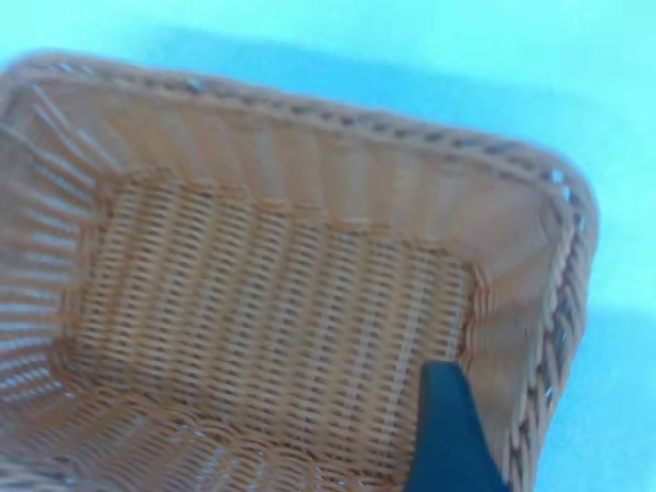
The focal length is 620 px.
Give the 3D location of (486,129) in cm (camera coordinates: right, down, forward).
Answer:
(9.1, -6.8, 35.0)

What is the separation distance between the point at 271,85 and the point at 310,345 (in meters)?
0.158

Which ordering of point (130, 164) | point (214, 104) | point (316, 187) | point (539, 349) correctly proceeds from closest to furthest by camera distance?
1. point (539, 349)
2. point (214, 104)
3. point (316, 187)
4. point (130, 164)

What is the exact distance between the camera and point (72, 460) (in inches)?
11.66

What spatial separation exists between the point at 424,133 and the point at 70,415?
0.230 m

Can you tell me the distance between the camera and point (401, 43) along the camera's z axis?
365 mm

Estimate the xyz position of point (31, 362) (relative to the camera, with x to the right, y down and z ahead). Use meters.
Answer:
(-0.161, 0.062, 0.349)

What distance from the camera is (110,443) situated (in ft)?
1.029

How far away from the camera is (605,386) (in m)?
0.318

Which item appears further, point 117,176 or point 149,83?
point 117,176

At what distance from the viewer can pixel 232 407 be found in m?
0.352

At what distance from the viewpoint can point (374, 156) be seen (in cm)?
28.5

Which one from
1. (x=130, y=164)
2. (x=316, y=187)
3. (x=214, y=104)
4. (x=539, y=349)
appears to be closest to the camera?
(x=539, y=349)

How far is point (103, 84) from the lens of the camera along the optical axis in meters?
0.304

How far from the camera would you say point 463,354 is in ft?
1.059

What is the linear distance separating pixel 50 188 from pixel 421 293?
0.211 metres

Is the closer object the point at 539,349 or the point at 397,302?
the point at 539,349

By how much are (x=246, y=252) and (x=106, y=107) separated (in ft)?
0.358

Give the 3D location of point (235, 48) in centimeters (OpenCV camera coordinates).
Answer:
(-5.4, -12.4, 38.4)

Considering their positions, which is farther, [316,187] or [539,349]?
[316,187]

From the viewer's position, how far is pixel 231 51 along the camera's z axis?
0.385 metres

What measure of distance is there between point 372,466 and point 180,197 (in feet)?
0.622

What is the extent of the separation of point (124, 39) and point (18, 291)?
0.171 metres
